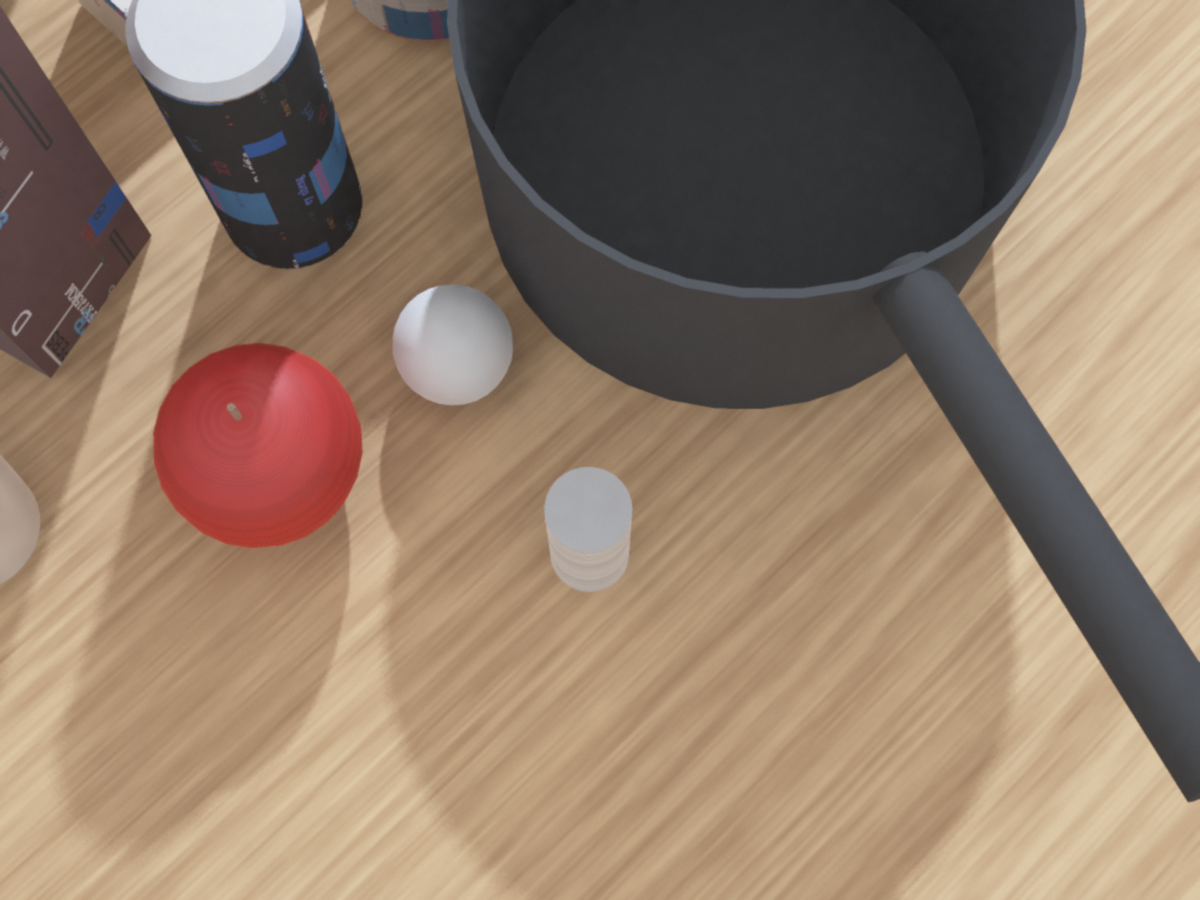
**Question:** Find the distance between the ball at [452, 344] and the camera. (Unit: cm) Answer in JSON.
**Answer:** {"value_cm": 54}

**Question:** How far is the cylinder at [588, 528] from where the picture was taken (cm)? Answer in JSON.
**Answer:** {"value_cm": 50}

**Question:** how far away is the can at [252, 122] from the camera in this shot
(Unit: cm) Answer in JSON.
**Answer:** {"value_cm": 48}

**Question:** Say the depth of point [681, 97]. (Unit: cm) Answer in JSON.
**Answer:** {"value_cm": 61}

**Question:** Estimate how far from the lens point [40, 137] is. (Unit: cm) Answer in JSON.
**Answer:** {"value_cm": 49}

